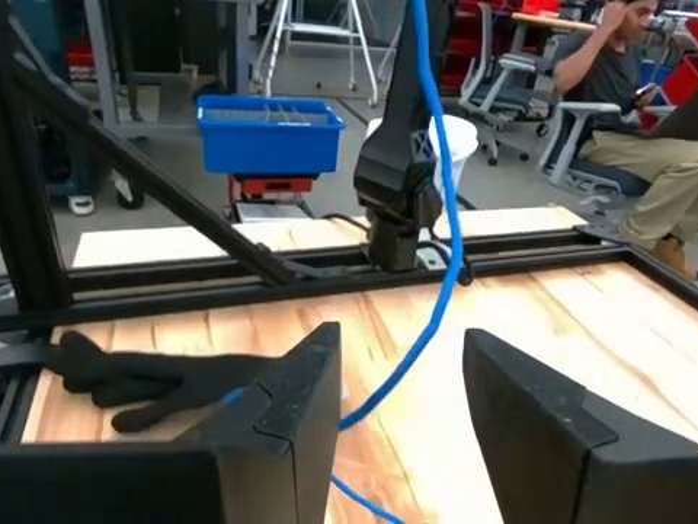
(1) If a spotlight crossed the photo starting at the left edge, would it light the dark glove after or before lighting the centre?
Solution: before
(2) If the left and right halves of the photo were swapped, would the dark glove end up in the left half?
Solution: no
